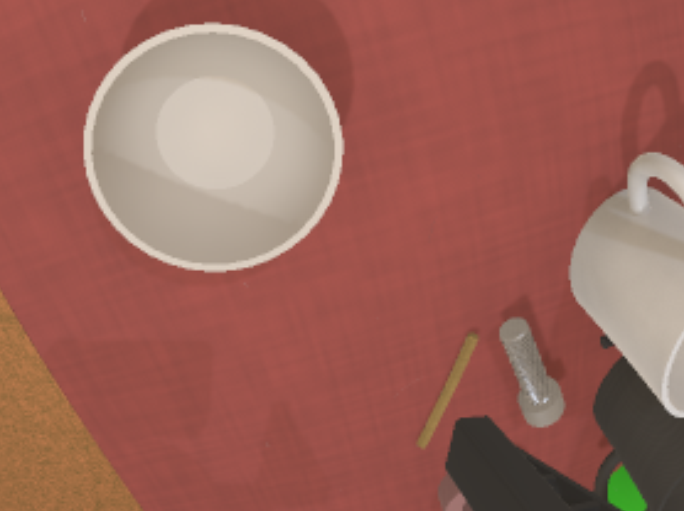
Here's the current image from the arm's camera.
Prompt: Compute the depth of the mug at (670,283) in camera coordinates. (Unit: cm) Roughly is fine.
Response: 20 cm

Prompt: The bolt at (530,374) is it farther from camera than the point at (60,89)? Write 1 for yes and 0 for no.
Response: 1

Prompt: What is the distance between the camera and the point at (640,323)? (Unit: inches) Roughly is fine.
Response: 8 in

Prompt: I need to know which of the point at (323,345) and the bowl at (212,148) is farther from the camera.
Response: The point at (323,345)

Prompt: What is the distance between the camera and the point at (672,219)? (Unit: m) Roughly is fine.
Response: 0.23 m

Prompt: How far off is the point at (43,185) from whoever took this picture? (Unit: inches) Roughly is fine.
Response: 8 in

